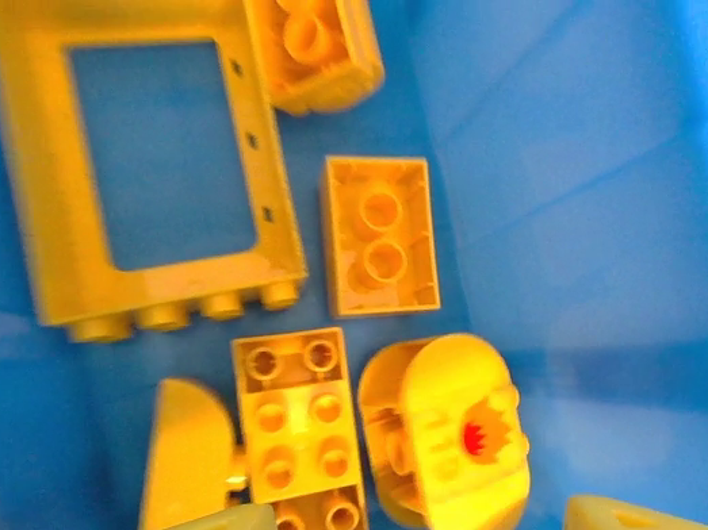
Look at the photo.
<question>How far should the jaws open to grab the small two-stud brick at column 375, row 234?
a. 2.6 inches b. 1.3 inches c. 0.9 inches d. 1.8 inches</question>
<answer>b</answer>
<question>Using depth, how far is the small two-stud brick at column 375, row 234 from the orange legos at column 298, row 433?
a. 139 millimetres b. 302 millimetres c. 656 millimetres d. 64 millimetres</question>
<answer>d</answer>
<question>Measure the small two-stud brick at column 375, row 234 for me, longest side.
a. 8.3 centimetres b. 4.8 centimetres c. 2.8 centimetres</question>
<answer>b</answer>
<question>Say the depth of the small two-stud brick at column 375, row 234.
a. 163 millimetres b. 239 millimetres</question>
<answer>a</answer>
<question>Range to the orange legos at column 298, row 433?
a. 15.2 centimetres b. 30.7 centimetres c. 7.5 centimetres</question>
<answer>a</answer>
